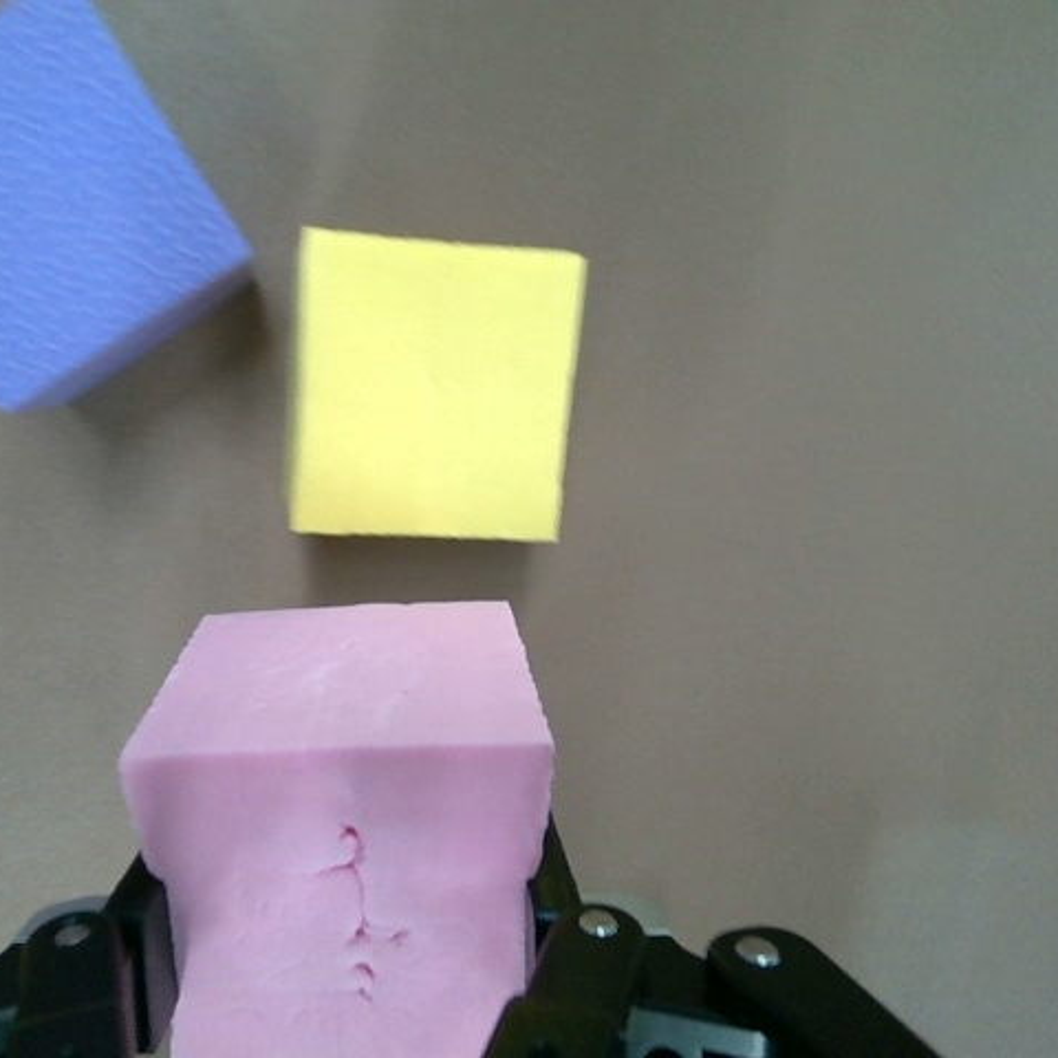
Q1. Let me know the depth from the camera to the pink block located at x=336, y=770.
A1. 11.6 centimeters.

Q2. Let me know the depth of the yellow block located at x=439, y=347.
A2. 17.6 centimeters.

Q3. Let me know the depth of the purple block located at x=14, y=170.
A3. 16.2 centimeters.

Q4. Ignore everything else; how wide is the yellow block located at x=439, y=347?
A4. 5.8 centimeters.

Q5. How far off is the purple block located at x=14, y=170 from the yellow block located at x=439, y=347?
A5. 8.8 centimeters.

